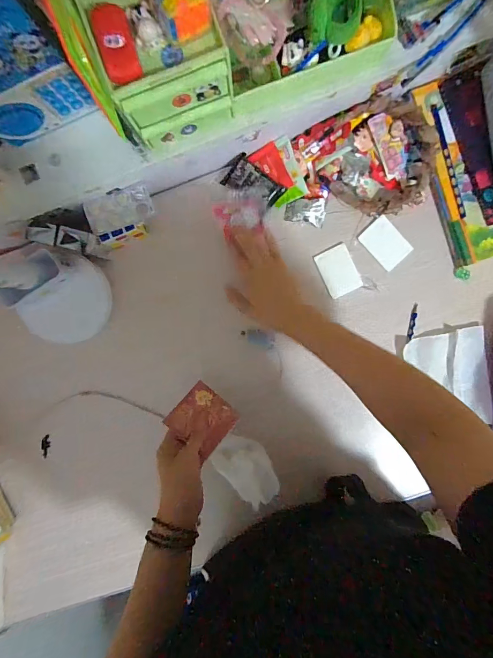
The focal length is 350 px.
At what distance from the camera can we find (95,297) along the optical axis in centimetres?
56.3

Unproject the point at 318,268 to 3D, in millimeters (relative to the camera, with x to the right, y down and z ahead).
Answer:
(112, -93, 549)

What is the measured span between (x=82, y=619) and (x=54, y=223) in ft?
2.783

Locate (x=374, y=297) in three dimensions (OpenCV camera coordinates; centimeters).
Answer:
(20.2, -4.8, 55.1)

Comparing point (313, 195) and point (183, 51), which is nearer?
point (183, 51)

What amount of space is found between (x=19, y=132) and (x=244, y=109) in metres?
0.241

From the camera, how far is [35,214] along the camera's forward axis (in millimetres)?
470

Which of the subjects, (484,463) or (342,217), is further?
(342,217)

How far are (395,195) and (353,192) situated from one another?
0.197 feet

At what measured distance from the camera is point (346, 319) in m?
0.557

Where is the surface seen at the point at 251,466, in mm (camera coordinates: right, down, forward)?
(9, 224, 560)

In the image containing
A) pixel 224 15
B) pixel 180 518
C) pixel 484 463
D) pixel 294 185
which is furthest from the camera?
pixel 294 185

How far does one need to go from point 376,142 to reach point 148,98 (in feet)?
1.061

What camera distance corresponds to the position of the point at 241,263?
0.494 metres

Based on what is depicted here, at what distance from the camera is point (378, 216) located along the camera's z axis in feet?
1.728

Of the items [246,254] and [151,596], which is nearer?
[151,596]

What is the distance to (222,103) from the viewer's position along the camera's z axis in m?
0.386

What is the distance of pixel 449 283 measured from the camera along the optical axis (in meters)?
0.537

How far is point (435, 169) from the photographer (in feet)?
1.665

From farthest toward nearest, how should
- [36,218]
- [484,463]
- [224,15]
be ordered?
[36,218] → [224,15] → [484,463]

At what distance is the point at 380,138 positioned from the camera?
1.655ft

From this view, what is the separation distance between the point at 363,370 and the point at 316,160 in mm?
316

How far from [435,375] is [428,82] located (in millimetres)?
424
